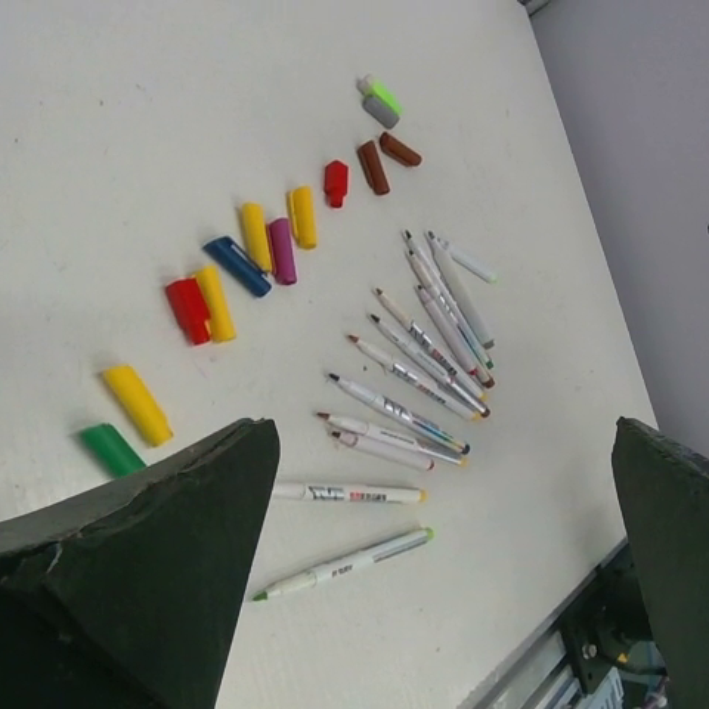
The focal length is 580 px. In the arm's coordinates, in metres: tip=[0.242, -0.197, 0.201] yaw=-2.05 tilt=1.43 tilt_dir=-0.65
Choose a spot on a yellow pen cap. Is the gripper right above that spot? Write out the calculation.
Yellow pen cap: pixel (123, 383)
Spot straight below the gripper: (131, 521)
Error right in the image ≈ -0.023 m
Error up in the image ≈ 0.057 m
Image right, in the arm's axes = (cos(yaw), sin(yaw)) = (cos(-2.05), sin(-2.05)) = (-0.461, -0.887)
Image up, in the arm's axes = (-sin(yaw), cos(yaw)) = (0.887, -0.461)
Move = error right · image right + error up · image up = -0.023 · (-0.461, -0.887) + 0.057 · (0.887, -0.461) = (0.061, -0.006) m
New position = tip + move = (0.242, -0.197) + (0.061, -0.006) = (0.303, -0.203) m
Distance to move = √(0.061² + (-0.006)²) = 0.061 m
Lined up (within 0.02 m)? 0.061 ≥ 0.02, so no
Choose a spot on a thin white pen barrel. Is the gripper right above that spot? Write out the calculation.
Thin white pen barrel: pixel (418, 461)
Spot straight below the gripper: (131, 521)
Error right in the image ≈ 0.176 m
Error up in the image ≈ 0.068 m
Image right, in the arm's axes = (cos(yaw), sin(yaw)) = (cos(-2.05), sin(-2.05)) = (-0.461, -0.887)
Image up, in the arm's axes = (-sin(yaw), cos(yaw)) = (0.887, -0.461)
Move = error right · image right + error up · image up = 0.176 · (-0.461, -0.887) + 0.068 · (0.887, -0.461) = (-0.021, -0.187) m
New position = tip + move = (0.242, -0.197) + (-0.021, -0.187) = (0.221, -0.384) m
Distance to move = √((-0.021)² + (-0.187)²) = 0.188 m
Lined up (within 0.02 m)? 0.188 ≥ 0.02, so no
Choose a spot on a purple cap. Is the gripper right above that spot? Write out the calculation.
Purple cap: pixel (281, 242)
Spot straight below the gripper: (131, 521)
Error right in the image ≈ 0.042 m
Error up in the image ≈ 0.172 m
Image right, in the arm's axes = (cos(yaw), sin(yaw)) = (cos(-2.05), sin(-2.05)) = (-0.461, -0.887)
Image up, in the arm's axes = (-sin(yaw), cos(yaw)) = (0.887, -0.461)
Move = error right · image right + error up · image up = 0.042 · (-0.461, -0.887) + 0.172 · (0.887, -0.461) = (0.133, -0.117) m
New position = tip + move = (0.242, -0.197) + (0.133, -0.117) = (0.375, -0.314) m
Distance to move = √(0.133² + (-0.117)²) = 0.177 m
Lined up (within 0.02 m)? 0.177 ≥ 0.02, so no
